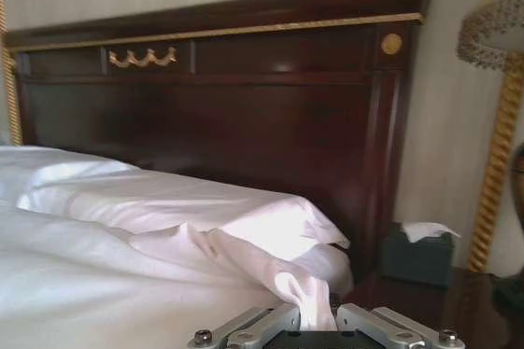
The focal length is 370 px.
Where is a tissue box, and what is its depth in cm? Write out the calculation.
Location: (424, 261)
Edges: (382, 248), (451, 260)
Size in pixels = √((451 − 382)² + (260 − 248)²) = 70 px
True size ≈ 11.8 cm
Depth = focal length × true size ÷ size in pixels = 370 × 11.8 ÷ 70 = 62.4 cm
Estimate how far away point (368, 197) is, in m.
0.886
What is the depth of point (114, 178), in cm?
104.6
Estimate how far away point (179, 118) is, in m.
1.201
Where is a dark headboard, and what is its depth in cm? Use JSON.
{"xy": [281, 96], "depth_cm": 98.6}
